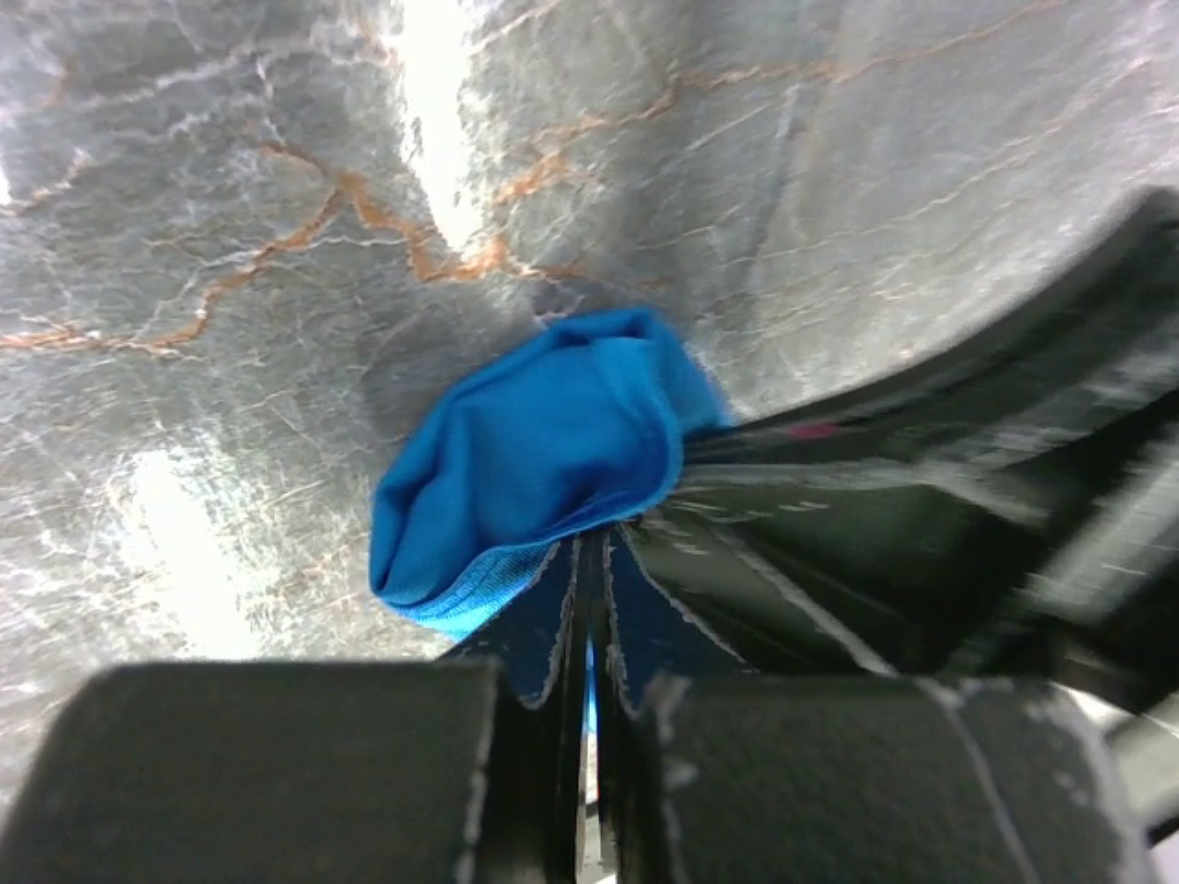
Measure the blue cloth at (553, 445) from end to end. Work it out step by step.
Actual size ≈ 7.3 cm
Opposite edges: (370, 572), (687, 353)
Size in the image = √((687 - 370)² + (572 - 353)²) = 385 px
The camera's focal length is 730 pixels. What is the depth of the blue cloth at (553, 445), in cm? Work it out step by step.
Depth = focal length · actual size / size in the image = 730 · 7.3 / 385 = 13.8 cm
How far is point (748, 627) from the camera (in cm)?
13.9
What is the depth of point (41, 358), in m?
0.102
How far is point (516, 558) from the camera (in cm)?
13.3
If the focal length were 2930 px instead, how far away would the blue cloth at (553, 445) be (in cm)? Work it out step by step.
Depth = focal length · actual size / size in the image = 2930 · 7.3 / 385 = 55.6 cm
